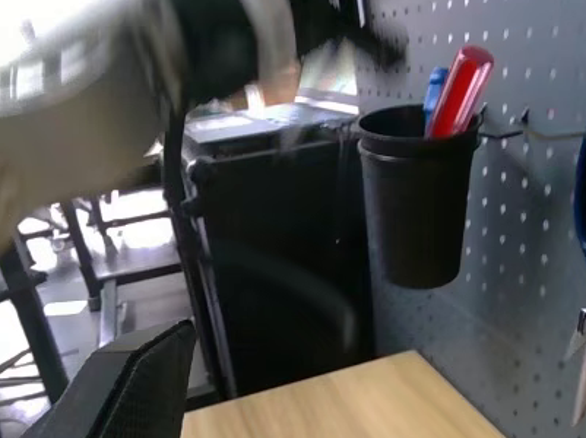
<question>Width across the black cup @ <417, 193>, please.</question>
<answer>I'd put it at 7.0 centimeters.</answer>
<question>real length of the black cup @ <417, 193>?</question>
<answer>Estimated 12.7 centimeters.</answer>
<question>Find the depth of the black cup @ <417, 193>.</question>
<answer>That's 37.5 centimeters.</answer>
